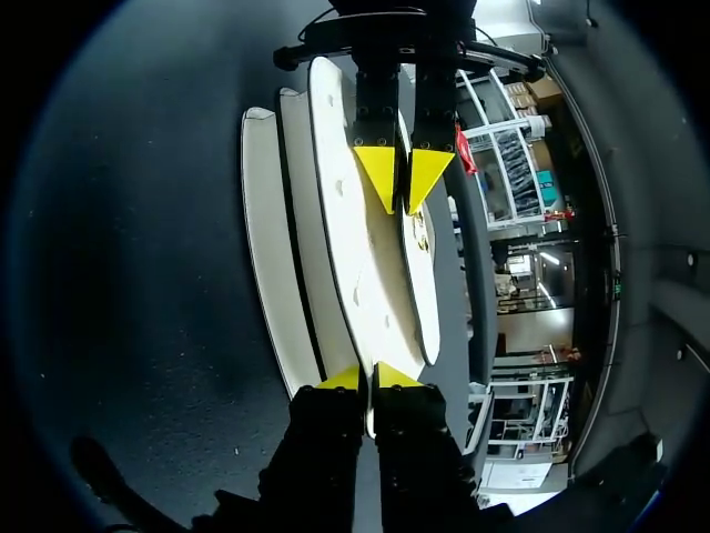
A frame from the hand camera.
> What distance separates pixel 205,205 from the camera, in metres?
0.09 m
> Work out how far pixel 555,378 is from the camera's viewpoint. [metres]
2.09 m
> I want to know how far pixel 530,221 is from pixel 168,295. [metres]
2.82 m
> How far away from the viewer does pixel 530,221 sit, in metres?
2.09 m
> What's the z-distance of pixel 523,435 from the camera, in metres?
2.48 m
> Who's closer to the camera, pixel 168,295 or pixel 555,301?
Pixel 168,295
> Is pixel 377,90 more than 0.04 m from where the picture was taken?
Yes
